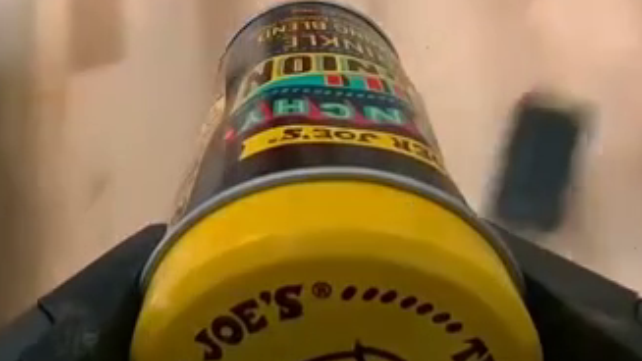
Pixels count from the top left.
How far is the surface at (171, 53) from me, looking through this camera?
Roughly 42.8 centimeters.

how far apart the surface at (148, 252) and the surface at (493, 299)
Around 4.6 centimeters, point to point.

Estimate, in the real 3D scene, the distance from the surface at (142, 238) to the surface at (171, 53).
35.8 centimeters

Please verify whether the lens is less than 16 centimeters from the surface at (493, 299).
yes

Measured from the camera, is the surface at (167, 44) farther than the surface at (148, 252)?
yes

Please report the distance between the lens and the surface at (142, 238).
That's 9.2 centimeters.

